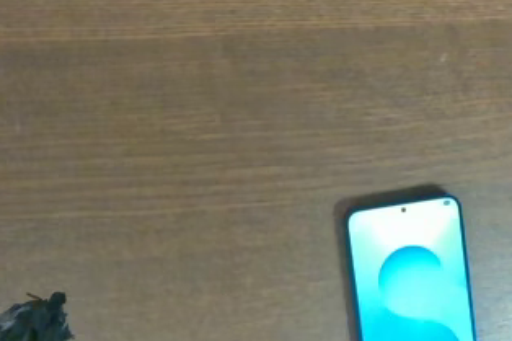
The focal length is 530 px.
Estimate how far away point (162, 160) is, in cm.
31.4
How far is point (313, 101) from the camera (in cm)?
32.8
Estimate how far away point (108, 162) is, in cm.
30.8
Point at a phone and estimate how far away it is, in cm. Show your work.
Location: (408, 260)
Endpoints: (360, 328), (472, 315)
Apparent size = sqrt((472 - 360)^2 + (328 - 315)^2) = 113 px
Actual size: about 7.3 cm
Distance from the camera = focal length * actual size / apparent size = 530 * 7.3 / 113 = 34.2 cm
